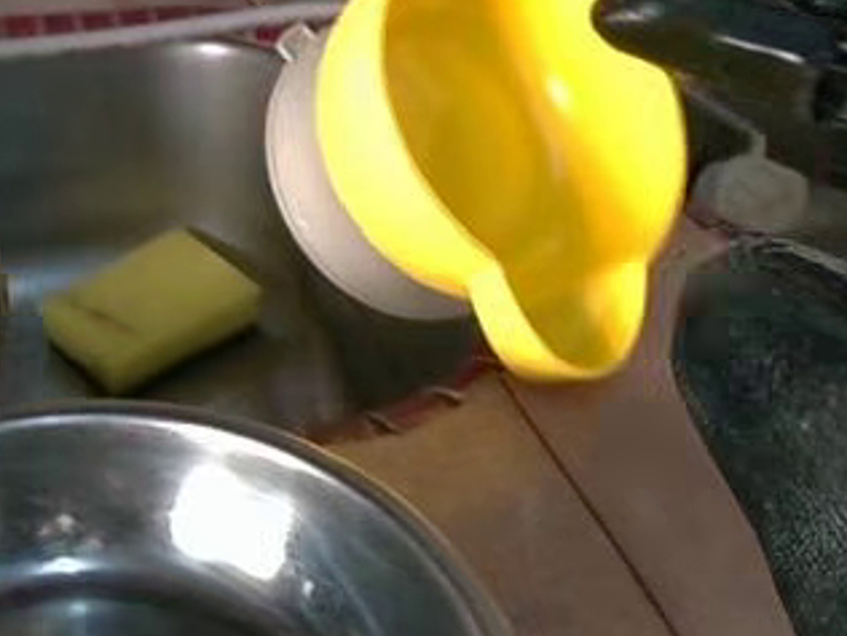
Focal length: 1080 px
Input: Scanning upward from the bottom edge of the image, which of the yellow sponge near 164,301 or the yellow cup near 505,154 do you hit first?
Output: the yellow sponge
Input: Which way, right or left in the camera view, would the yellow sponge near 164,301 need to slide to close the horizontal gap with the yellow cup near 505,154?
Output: right
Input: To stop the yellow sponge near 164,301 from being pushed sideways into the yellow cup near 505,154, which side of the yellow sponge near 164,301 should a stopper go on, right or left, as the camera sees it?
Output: right
